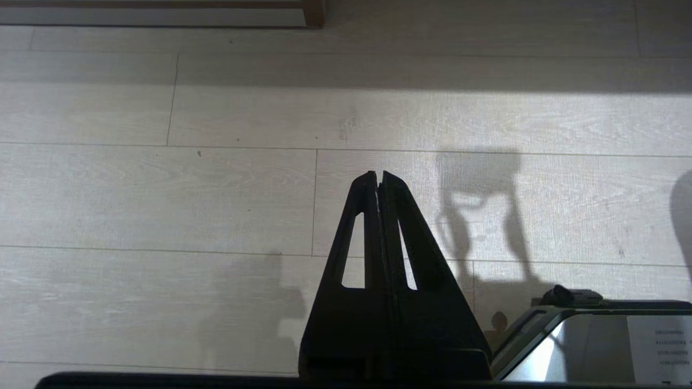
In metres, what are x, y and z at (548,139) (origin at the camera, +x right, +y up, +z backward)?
(0.369, 0.108, -0.648)

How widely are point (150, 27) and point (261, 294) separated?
0.58 m

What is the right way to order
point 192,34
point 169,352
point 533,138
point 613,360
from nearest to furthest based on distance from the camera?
1. point 613,360
2. point 169,352
3. point 533,138
4. point 192,34

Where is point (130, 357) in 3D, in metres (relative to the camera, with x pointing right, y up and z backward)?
(-0.377, -0.277, -0.598)

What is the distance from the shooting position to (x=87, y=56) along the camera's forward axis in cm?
69.8

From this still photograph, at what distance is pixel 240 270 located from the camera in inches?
24.43

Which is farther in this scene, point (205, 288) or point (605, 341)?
point (205, 288)

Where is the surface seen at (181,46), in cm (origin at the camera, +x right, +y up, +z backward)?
(-33.4, 30.3, -69.8)

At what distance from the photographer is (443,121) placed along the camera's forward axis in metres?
0.66

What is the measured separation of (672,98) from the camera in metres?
0.66

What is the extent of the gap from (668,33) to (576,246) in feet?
1.50

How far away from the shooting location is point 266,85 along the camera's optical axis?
0.68 metres

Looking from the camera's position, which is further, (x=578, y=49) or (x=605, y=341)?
(x=578, y=49)

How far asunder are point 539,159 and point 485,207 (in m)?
0.14

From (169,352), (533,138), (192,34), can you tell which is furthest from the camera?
(192,34)

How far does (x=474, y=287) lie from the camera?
1.995 ft

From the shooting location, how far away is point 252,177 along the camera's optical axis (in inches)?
25.60

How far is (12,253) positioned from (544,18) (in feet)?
3.60

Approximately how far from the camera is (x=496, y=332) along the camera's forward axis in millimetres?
592

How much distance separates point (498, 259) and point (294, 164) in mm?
402

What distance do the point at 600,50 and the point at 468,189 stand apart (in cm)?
38.0

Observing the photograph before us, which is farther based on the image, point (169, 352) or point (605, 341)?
point (169, 352)

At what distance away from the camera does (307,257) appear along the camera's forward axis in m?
0.62
